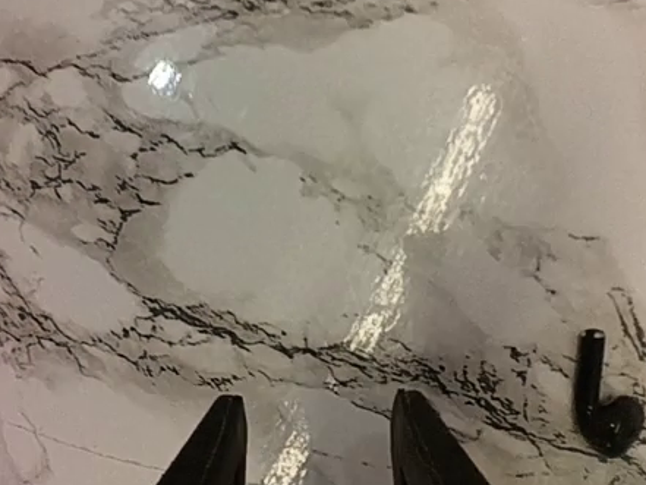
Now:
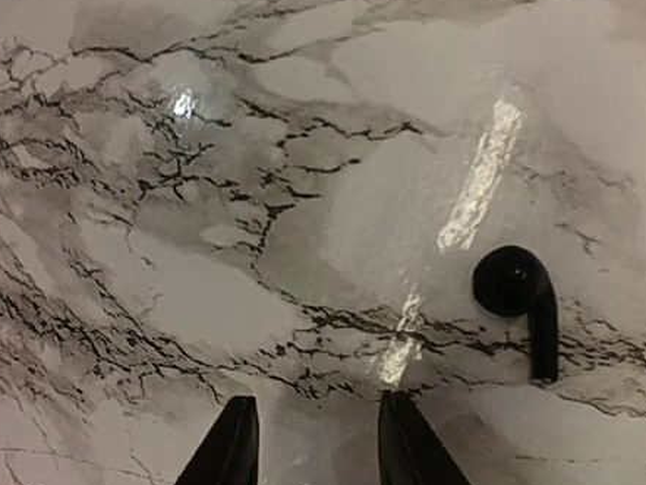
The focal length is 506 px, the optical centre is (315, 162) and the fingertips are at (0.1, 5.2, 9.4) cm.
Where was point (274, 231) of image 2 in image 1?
[124, 231]
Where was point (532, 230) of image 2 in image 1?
[334, 249]
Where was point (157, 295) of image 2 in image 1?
[40, 279]
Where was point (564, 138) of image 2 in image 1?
[376, 164]
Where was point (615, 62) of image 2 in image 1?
[442, 89]
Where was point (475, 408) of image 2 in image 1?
[276, 402]
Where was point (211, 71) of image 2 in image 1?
[89, 87]
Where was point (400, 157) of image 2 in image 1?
[226, 174]
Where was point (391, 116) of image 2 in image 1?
[222, 136]
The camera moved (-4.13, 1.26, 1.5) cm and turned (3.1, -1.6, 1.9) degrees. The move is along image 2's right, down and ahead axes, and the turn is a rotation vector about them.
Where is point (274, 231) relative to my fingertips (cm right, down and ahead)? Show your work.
Match in image 1: (124, 231)
Lens distortion: too large to triangulate
Depth by eye ≈ 12.7 cm
Right of the camera = (x - centre x) · depth / focal length = (274 - 315) · 12.7 / 506 = -1.0 cm
Down from the camera = (y - centre y) · depth / focal length = (231 - 162) · 12.7 / 506 = 1.7 cm
From the fingertips = (right, down, depth) - fingertips = (-1.0, 1.7, 12.7) - (0.1, 5.2, 9.4) = (-1.1, -3.5, 3.3) cm
Is that point where the fingertips would close? no
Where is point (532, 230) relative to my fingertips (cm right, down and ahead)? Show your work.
Match in image 1: (334, 249)
Lens distortion: too large to triangulate
Depth by eye ≈ 11.0 cm
Right of the camera ≈ 5.1 cm
Down from the camera ≈ 1.6 cm
From the fingertips = (right, down, depth) - fingertips = (5.1, 1.6, 11.0) - (0.1, 5.2, 9.4) = (5.0, -3.6, 1.6) cm
Is that point where the fingertips would close? no
